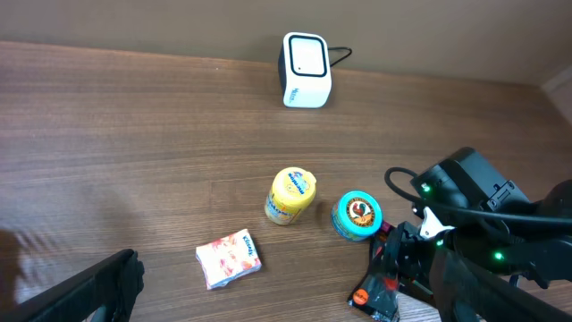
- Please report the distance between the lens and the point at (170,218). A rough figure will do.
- 0.41 m
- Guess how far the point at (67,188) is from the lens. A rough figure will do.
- 0.39 m
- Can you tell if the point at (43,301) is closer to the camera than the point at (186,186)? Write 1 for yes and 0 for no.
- 1
